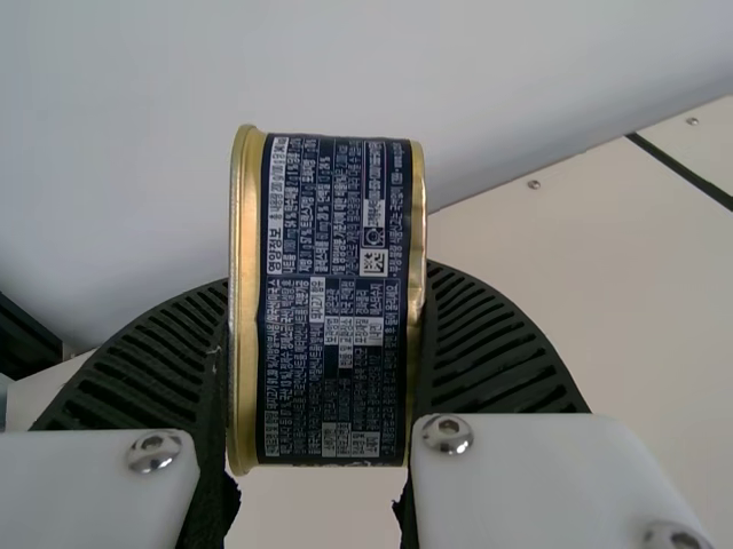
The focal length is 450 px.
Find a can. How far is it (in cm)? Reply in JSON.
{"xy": [326, 211], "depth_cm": 10.5}
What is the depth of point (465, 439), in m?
0.067
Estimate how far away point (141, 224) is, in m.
0.431
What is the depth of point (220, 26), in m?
0.337
